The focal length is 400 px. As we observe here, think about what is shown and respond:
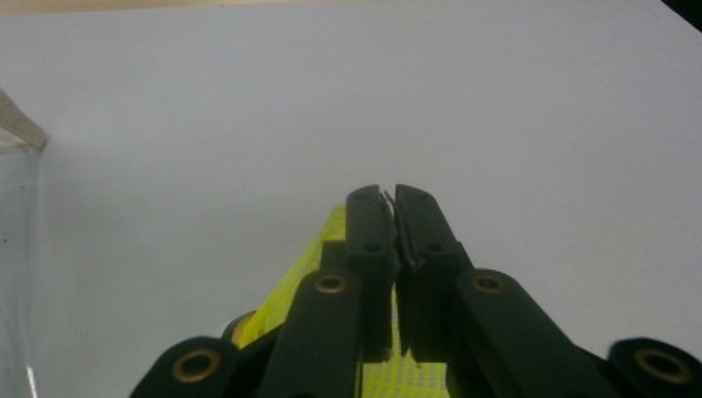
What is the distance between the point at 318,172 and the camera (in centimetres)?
20.3

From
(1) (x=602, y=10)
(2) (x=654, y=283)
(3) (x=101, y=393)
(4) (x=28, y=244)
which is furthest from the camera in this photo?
(1) (x=602, y=10)

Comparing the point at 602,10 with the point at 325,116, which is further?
the point at 602,10

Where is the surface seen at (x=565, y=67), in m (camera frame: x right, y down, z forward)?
(0.157, -0.096, 0.293)

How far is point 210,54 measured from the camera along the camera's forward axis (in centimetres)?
23.8

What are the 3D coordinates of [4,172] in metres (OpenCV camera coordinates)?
(-0.152, -0.012, 0.174)

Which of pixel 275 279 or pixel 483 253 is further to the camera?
pixel 483 253

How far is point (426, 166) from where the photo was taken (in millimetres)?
217

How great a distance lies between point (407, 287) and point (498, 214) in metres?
0.141

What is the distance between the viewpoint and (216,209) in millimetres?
182

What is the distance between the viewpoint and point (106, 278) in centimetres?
15.7

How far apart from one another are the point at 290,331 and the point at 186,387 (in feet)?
0.052

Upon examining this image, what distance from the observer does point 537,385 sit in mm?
51

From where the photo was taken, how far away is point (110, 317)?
0.149 meters

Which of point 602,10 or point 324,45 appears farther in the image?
point 602,10

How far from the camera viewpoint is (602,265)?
0.200 metres

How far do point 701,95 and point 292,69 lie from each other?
304mm

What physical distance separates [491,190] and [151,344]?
0.173m

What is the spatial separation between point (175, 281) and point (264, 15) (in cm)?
19.1

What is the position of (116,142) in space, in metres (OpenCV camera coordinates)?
(-0.114, -0.027, 0.193)

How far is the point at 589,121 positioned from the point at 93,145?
0.289 meters

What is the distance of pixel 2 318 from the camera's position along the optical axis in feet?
0.467

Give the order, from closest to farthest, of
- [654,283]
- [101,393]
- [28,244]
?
[101,393] → [28,244] → [654,283]
